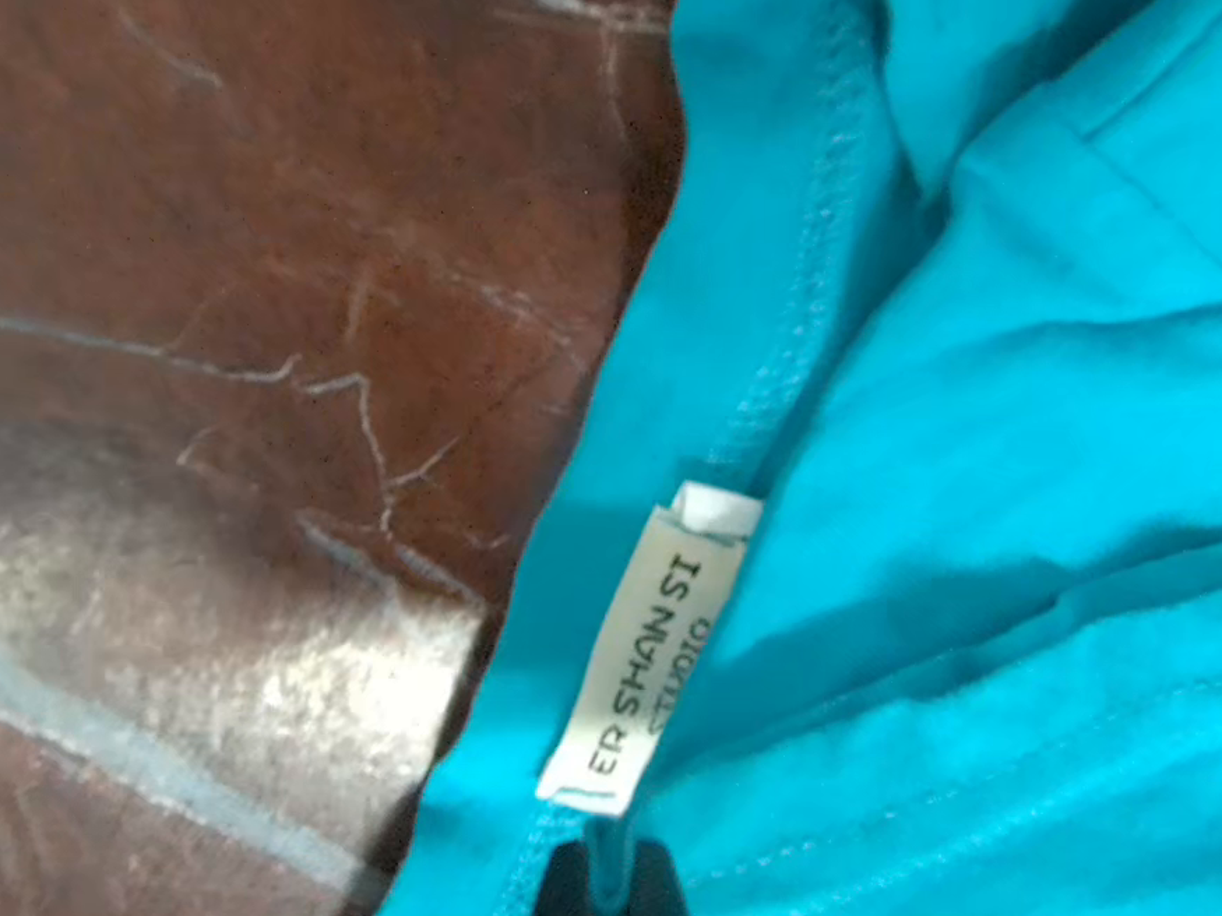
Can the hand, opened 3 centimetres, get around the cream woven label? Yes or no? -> yes
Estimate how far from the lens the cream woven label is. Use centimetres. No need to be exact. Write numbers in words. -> eleven centimetres
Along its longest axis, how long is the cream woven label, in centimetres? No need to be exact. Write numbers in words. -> four centimetres
